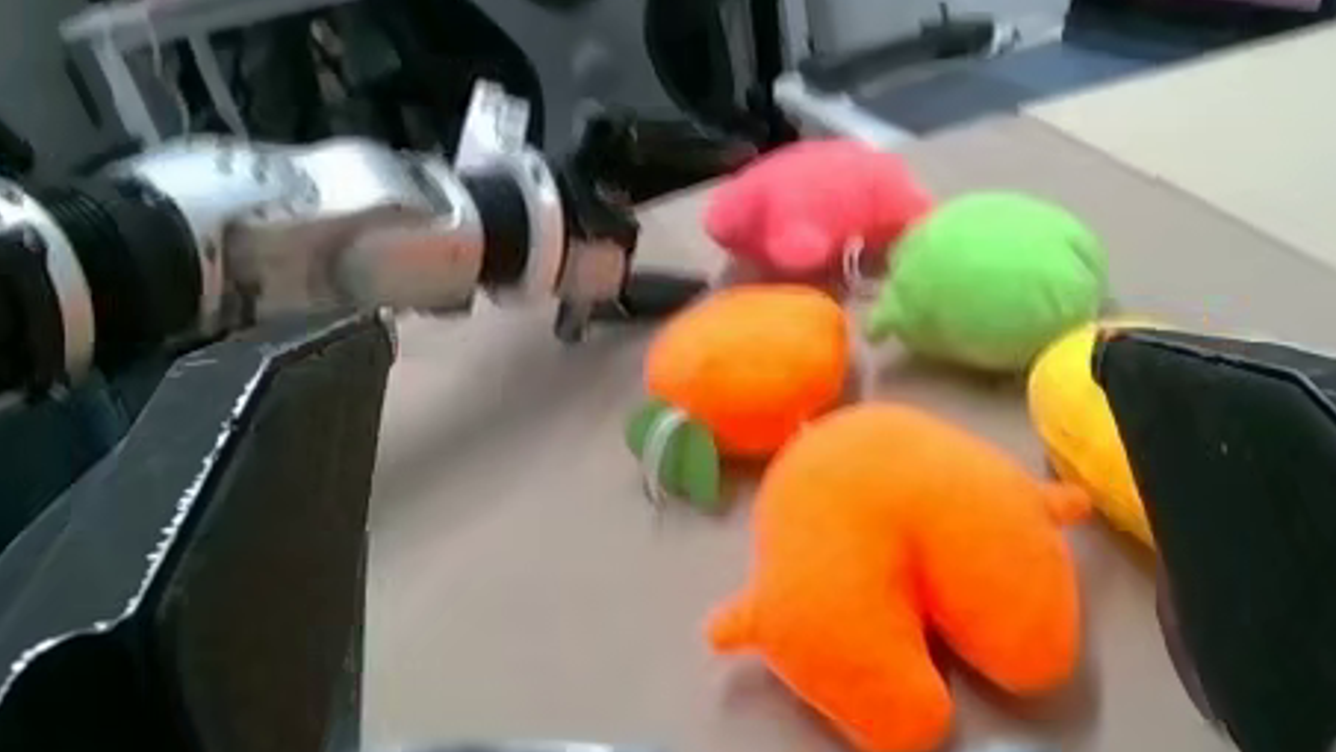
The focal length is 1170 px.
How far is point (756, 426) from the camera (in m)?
0.40
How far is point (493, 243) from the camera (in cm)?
45.5
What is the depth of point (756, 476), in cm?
41.3
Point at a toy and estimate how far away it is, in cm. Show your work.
Location: (809, 204)
Edges: (756, 268), (875, 149)
Size in the image = sqrt((875 - 756)**2 + (268 - 149)**2) = 168 px
Actual size ~ 8.2 cm
Depth = focal length * actual size / size in the image = 1170 * 8.2 / 168 = 57.1 cm
